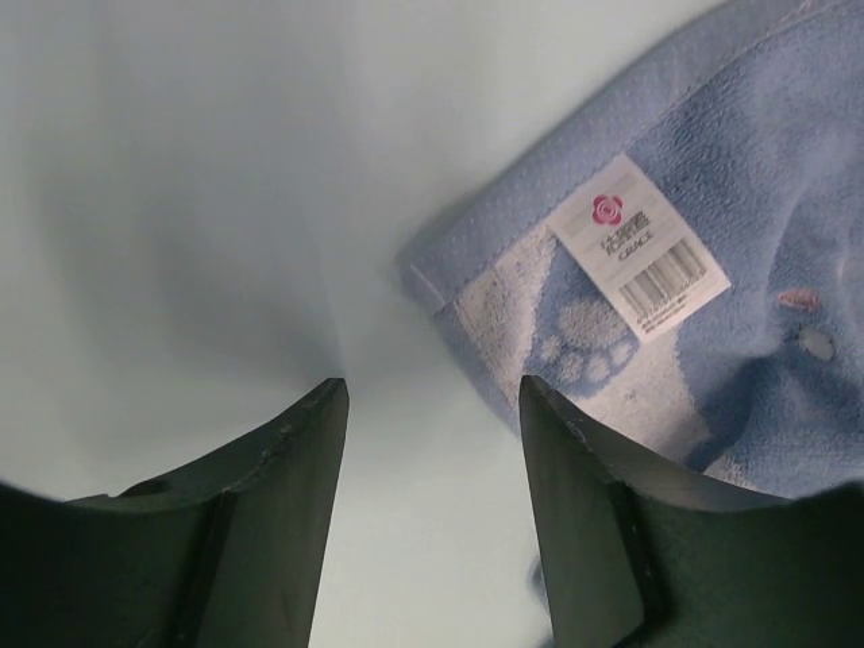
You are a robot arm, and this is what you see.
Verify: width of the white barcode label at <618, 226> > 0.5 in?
Yes

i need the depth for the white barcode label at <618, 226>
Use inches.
6.2 in

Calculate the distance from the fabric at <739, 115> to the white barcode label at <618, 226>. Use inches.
1.9 in

